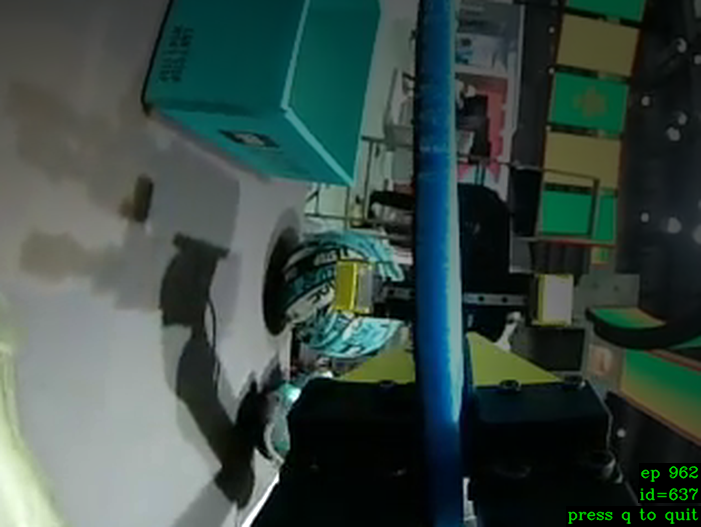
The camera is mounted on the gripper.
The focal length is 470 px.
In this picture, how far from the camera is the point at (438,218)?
approx. 3.4 inches
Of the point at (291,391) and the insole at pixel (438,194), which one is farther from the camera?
the point at (291,391)
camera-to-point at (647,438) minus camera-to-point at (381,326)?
approx. 187.9 inches
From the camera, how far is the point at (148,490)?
approx. 17.0 inches
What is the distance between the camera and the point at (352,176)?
approx. 27.5 inches
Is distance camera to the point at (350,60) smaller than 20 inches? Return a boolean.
false
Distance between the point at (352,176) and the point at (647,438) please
approx. 276.7 inches
